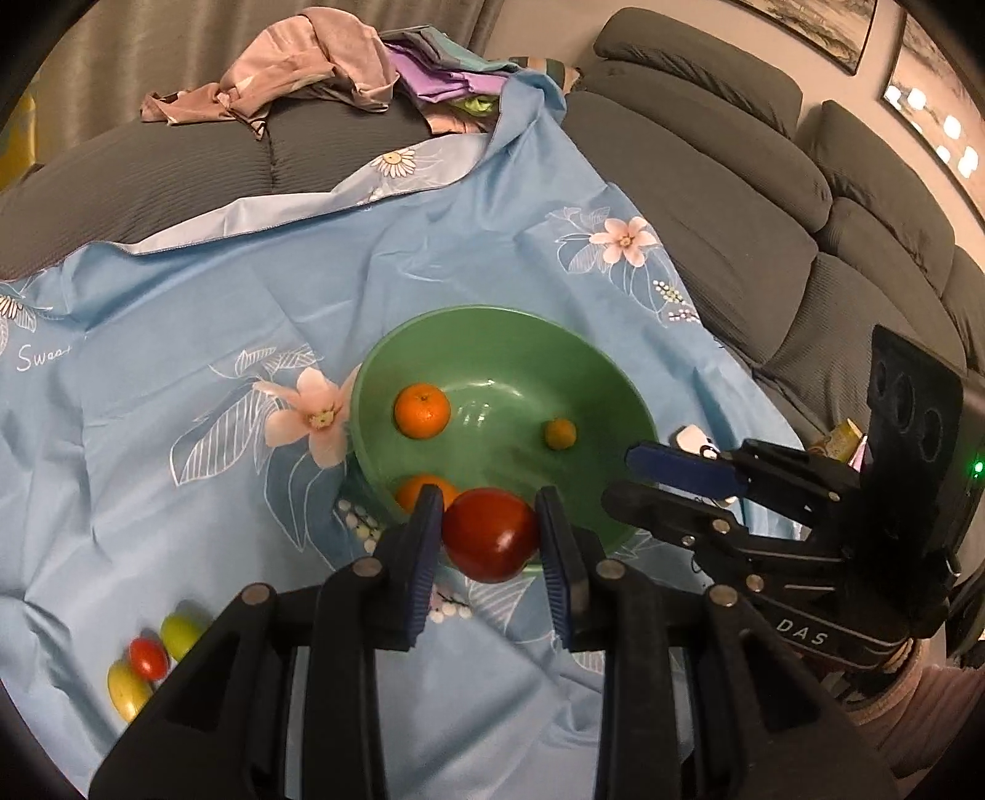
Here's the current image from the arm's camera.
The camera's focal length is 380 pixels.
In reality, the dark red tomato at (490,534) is 29 millimeters wide.
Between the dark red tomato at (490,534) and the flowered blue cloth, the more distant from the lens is the flowered blue cloth.
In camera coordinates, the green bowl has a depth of 328 millimeters.
